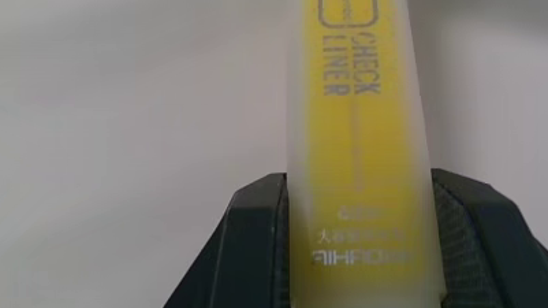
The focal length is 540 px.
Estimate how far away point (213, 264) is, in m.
0.068
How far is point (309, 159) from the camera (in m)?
0.088
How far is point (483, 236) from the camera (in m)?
0.070
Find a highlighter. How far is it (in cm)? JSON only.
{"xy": [357, 119], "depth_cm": 9.1}
